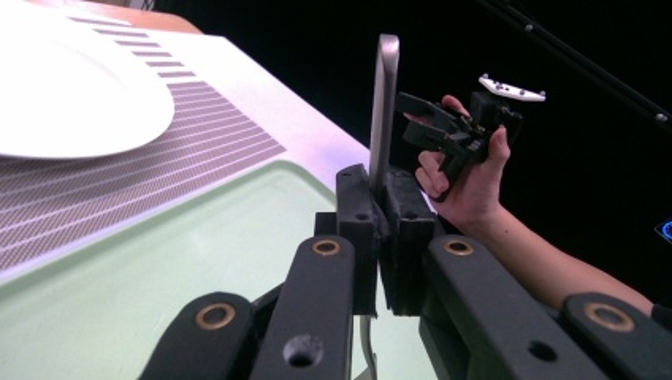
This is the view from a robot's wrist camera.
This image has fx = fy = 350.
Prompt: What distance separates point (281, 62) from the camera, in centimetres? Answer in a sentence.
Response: The range from the camera to point (281, 62) is 124.6 cm.

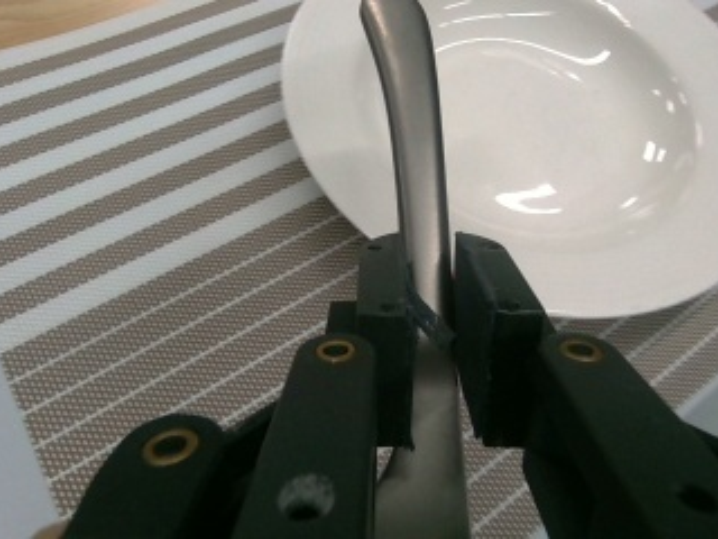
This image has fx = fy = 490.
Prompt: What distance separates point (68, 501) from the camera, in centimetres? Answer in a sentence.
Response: The range from the camera to point (68, 501) is 16.0 cm.

